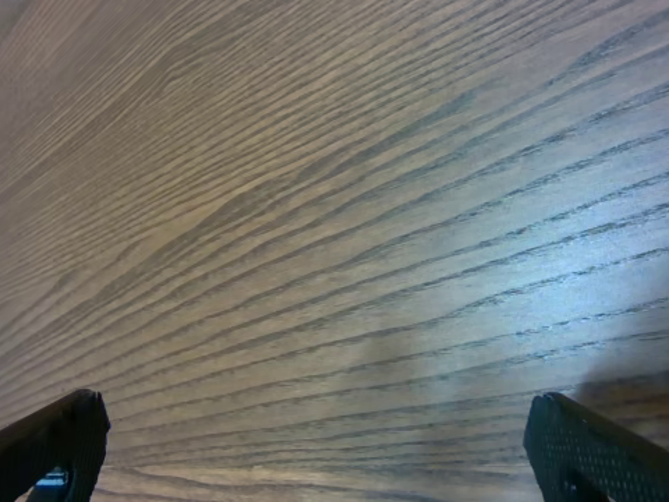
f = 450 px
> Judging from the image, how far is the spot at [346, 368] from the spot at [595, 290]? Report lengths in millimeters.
87mm
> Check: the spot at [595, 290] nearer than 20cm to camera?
Yes.
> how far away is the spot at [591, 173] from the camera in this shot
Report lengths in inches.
Looks like 5.2in.
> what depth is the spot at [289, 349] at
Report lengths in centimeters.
Its depth is about 18.6cm.
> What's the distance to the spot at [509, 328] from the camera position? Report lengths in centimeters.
It's about 14.1cm away.
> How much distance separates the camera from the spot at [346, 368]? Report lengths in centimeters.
The camera is 17.0cm from the spot at [346, 368].
